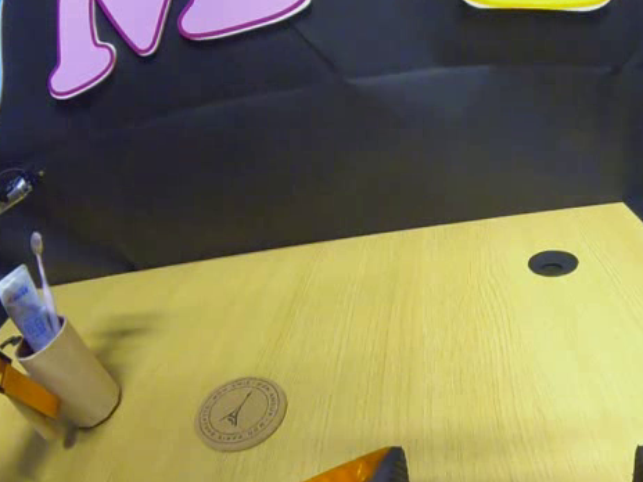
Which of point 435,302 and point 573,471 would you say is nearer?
point 573,471

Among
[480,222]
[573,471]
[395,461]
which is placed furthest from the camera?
[480,222]

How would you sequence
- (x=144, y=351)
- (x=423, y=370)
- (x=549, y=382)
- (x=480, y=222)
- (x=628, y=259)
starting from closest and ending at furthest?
(x=549, y=382)
(x=423, y=370)
(x=628, y=259)
(x=144, y=351)
(x=480, y=222)

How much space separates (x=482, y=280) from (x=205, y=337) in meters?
0.312

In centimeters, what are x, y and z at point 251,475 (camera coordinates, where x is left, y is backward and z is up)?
(6.8, -28.0, -18.1)

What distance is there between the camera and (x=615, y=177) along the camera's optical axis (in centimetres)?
47.4

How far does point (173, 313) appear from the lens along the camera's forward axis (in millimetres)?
564

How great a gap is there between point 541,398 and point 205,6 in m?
0.540

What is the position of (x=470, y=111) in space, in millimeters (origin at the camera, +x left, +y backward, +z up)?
(-159, -470, 170)

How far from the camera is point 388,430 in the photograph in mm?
285

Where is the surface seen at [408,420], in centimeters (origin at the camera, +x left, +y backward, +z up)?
(-5.2, -28.8, -14.2)

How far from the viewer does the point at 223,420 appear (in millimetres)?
344

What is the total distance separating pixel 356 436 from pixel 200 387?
0.590 feet

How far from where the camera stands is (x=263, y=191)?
584 millimetres

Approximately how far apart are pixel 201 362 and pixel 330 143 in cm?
30.9

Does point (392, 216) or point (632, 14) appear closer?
point (632, 14)

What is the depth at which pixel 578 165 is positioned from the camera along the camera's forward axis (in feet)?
1.571

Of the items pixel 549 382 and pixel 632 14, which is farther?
pixel 632 14

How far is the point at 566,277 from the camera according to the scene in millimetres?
386

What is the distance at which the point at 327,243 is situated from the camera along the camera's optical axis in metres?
0.624

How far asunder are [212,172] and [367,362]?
1.152ft

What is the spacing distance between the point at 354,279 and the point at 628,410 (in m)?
0.338

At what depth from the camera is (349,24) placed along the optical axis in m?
0.434
